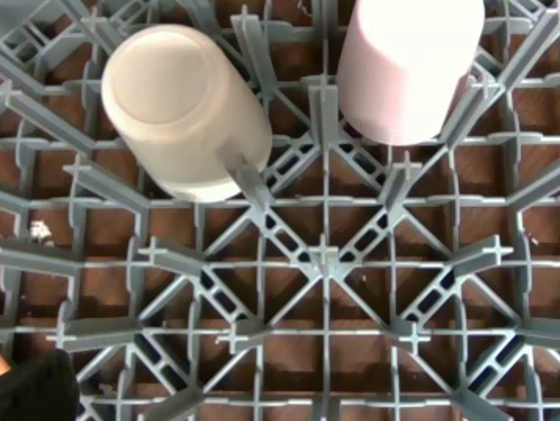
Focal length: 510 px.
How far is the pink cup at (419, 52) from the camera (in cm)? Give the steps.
True size ~ 5.8 cm
Edge pixels: (348, 32), (471, 67)
Apparent size = sqrt((471 - 348)**2 + (67 - 32)**2) = 128 px
Depth = focal length * true size / apparent size = 510 * 5.8 / 128 = 23.1 cm
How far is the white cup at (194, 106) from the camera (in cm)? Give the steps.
True size ~ 6.0 cm
Edge pixels: (133, 153), (238, 74)
Apparent size = sqrt((238 - 133)**2 + (153 - 74)**2) = 131 px
Depth = focal length * true size / apparent size = 510 * 6.0 / 131 = 23.4 cm
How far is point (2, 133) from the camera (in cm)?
33.0
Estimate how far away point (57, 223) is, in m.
0.318
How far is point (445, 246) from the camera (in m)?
0.300
